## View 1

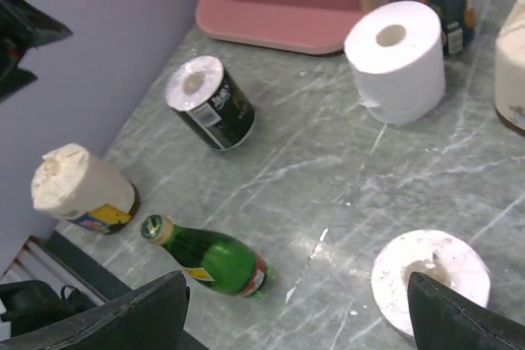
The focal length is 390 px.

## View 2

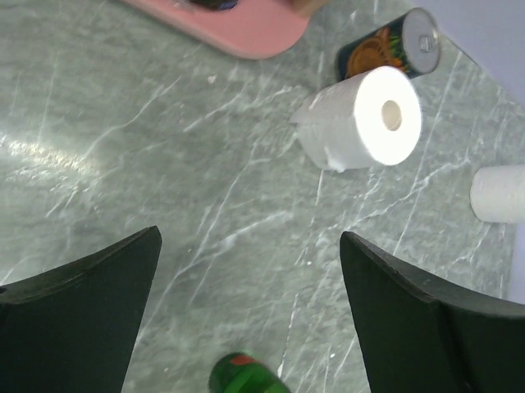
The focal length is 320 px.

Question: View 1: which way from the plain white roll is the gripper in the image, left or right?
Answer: left

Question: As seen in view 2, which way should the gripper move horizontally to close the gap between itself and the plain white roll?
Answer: right

